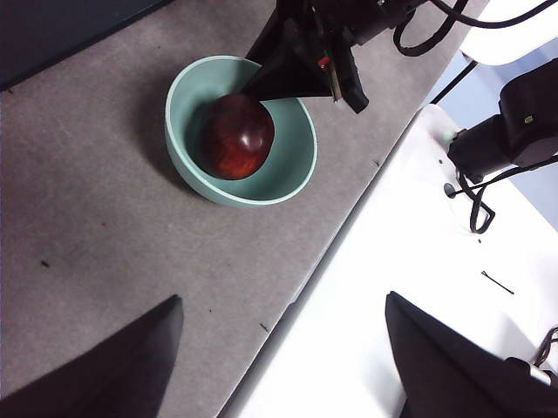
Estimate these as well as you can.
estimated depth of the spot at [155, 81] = 13.0in
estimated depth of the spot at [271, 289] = 12.8in
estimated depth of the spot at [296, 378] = 12.4in
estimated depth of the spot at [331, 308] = 13.8in
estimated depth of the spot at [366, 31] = 10.8in
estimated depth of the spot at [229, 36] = 15.1in
